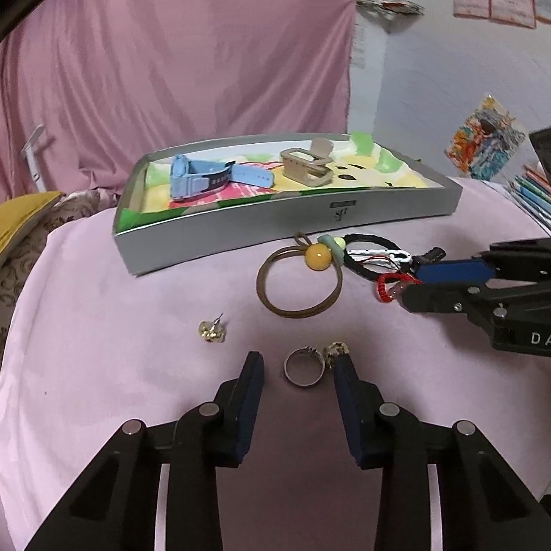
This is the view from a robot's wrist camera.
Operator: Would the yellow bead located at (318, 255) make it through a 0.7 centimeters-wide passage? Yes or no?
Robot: no
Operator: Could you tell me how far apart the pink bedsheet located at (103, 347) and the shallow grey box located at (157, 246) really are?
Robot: A string stretched from the pink bedsheet located at (103, 347) to the shallow grey box located at (157, 246) would measure 7.3 centimeters.
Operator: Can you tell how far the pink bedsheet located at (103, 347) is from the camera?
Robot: The pink bedsheet located at (103, 347) has a depth from the camera of 12.0 centimeters.
